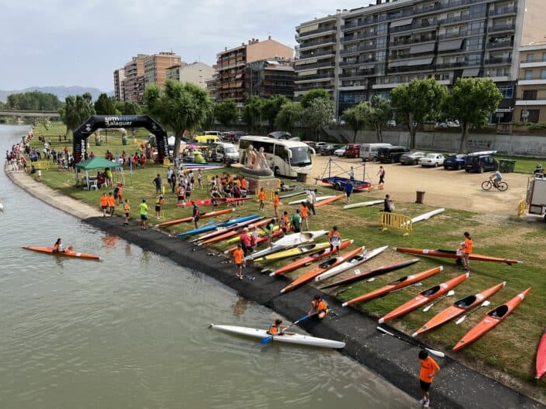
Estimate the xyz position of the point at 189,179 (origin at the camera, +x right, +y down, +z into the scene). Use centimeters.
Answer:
(-580, -175, 2974)

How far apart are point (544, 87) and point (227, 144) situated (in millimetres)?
45625

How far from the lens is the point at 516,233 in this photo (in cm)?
2073

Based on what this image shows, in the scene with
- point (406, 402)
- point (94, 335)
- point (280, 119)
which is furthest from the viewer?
point (280, 119)

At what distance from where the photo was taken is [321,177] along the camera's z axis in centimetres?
3810

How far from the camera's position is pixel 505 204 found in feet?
88.6

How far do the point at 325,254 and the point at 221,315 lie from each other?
558 cm

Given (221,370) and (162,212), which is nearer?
(221,370)

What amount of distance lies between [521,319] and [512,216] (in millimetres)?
13042

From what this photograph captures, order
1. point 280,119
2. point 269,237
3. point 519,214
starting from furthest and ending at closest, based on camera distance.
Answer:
point 280,119, point 519,214, point 269,237

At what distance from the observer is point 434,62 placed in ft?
251

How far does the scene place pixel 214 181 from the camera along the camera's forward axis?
28147 millimetres

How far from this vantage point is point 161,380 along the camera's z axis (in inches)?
439

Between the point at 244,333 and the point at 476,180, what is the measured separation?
29.8m

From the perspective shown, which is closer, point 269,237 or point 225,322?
point 225,322

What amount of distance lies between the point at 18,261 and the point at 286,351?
13.7 metres

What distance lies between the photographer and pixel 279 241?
18804 millimetres

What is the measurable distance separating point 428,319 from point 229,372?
6.01m

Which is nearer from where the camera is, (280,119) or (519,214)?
(519,214)

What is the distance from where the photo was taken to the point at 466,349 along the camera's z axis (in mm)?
11346

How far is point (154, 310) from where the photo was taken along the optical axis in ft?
48.2

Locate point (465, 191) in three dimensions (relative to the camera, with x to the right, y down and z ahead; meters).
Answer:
(13.89, -0.92, 31.25)

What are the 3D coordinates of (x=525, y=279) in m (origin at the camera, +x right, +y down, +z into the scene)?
(8.90, 2.65, 15.28)
